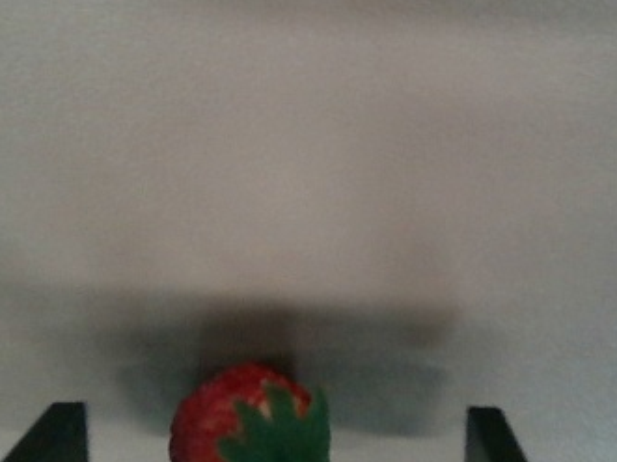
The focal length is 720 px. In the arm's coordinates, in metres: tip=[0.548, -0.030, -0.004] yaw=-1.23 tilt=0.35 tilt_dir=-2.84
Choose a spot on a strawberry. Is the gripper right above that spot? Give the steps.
Strawberry: at (248, 434)
Going straight down, the gripper lands at: (283, 429)
Offset right in the picture ≈ -0.005 m
Offset up in the picture ≈ 0.020 m
Picture right, in the arm's axes = (cos(yaw), sin(yaw)) = (cos(-1.23), sin(-1.23)) = (0.334, -0.942)
Picture up, in the arm's axes = (-sin(yaw), cos(yaw)) = (0.942, 0.334)
Move = offset right × picture right + offset up × picture up = -0.005 × (0.334, -0.942) + 0.020 × (0.942, 0.334) = (0.017, 0.011) m
Goal = tip + move = (0.548, -0.030) + (0.017, 0.011) = (0.565, -0.019) m
Length of the move = √(0.017² + 0.011²) = 0.02025 m
Lined up (within 0.02 m)? 0.02025 ≥ 0.02, so no
